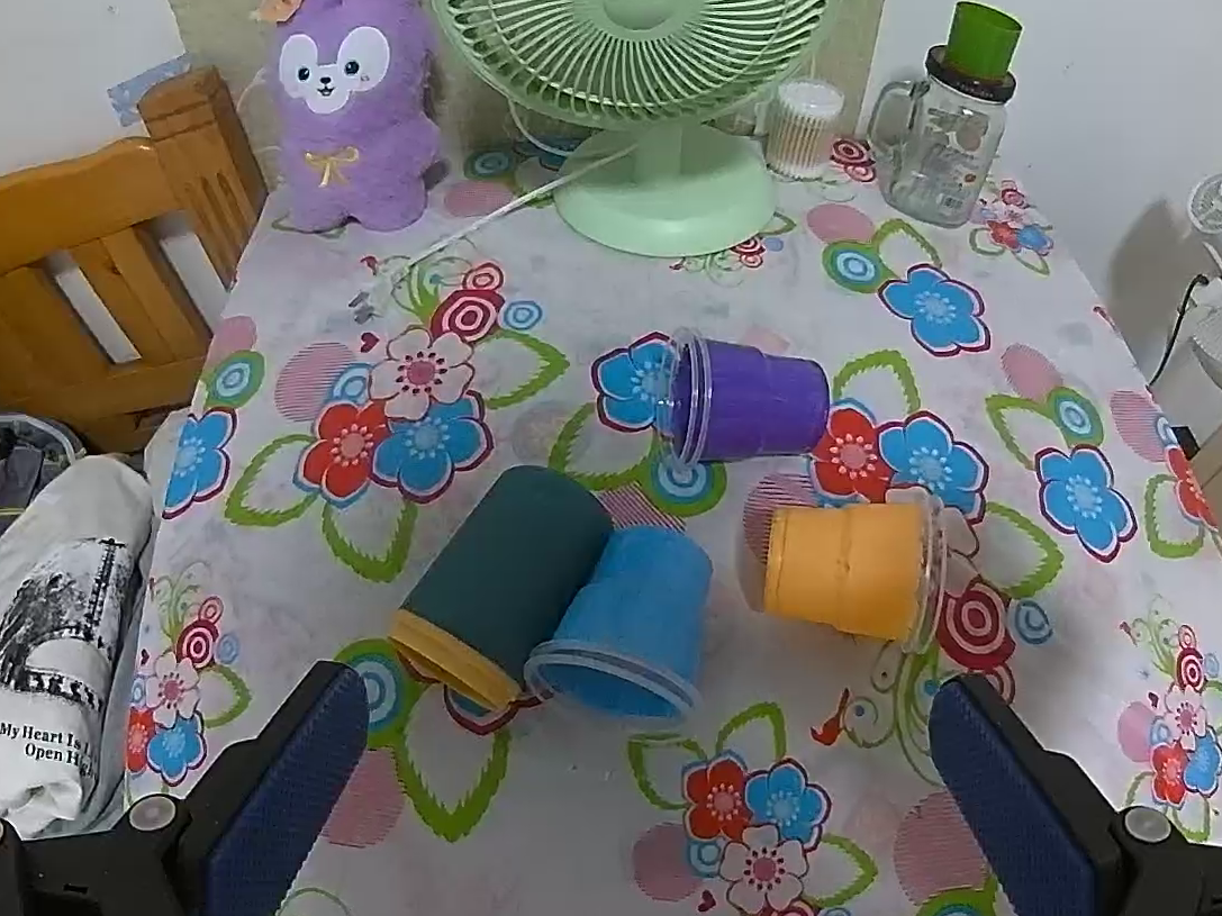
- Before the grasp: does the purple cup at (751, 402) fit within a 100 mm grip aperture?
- Yep
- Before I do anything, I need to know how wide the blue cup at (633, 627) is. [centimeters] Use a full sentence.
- For the blue cup at (633, 627), the width is 6.1 cm.
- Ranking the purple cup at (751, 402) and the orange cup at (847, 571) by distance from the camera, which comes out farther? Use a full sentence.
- For the purple cup at (751, 402) versus the orange cup at (847, 571), the deeper object is the purple cup.
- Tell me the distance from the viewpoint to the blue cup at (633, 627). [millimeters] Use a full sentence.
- The z-distance from the camera to the blue cup at (633, 627) is 274 mm.
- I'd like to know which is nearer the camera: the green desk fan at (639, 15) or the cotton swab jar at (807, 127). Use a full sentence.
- Between the green desk fan at (639, 15) and the cotton swab jar at (807, 127), the one closer to the camera is the green desk fan.
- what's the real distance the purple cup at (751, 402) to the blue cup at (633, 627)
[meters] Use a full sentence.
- As the crow flies, the purple cup at (751, 402) to the blue cup at (633, 627) is 0.135 m.
